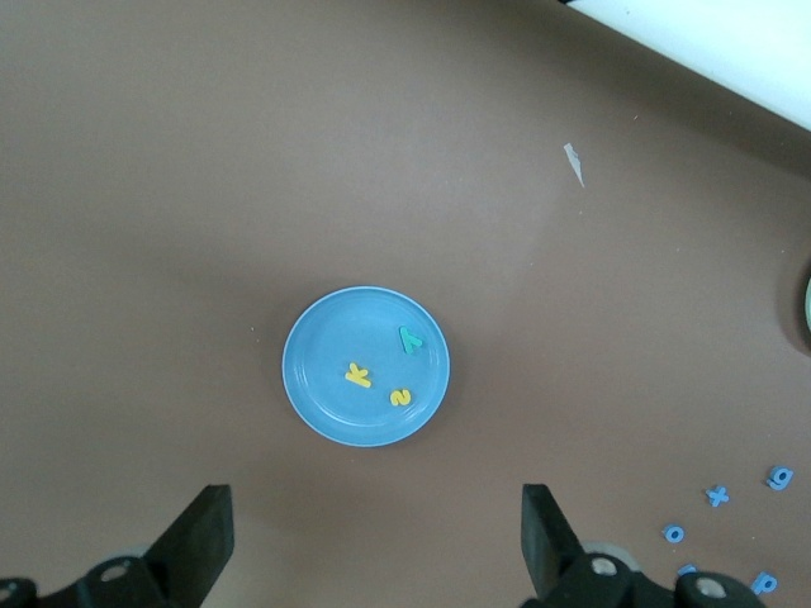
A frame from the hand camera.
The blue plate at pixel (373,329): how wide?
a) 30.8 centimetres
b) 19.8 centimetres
b
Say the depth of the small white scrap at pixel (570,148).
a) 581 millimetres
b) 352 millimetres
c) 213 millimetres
a
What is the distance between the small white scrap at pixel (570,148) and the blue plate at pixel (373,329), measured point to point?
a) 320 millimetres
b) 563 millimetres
a
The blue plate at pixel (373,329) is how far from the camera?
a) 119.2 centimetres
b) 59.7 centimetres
b
